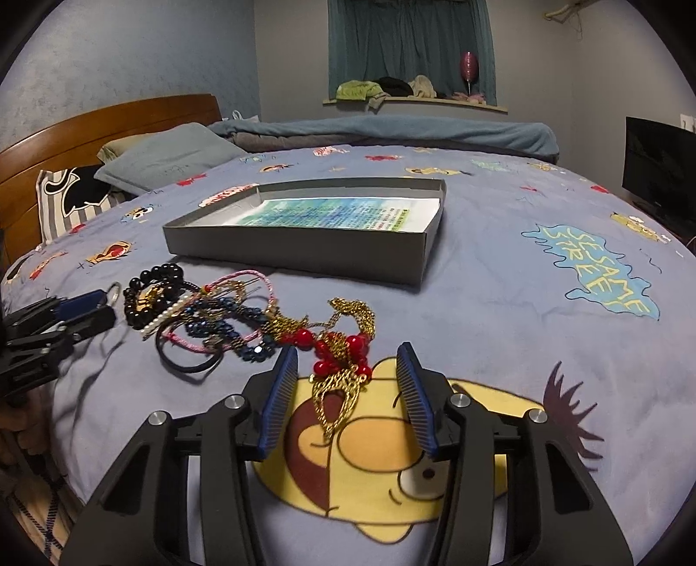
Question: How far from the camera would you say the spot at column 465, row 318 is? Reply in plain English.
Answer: About 139 mm.

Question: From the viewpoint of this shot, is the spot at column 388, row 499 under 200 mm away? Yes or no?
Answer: yes

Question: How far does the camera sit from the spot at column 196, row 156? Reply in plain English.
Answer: 933 mm, roughly.

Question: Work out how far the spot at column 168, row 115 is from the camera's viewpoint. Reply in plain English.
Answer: The camera is 1099 mm from the spot at column 168, row 115.

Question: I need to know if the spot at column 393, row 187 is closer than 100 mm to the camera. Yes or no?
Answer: no

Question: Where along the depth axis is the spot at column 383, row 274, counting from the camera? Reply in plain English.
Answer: It's about 171 mm away.

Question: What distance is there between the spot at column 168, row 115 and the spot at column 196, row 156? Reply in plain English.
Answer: 641 mm or so.

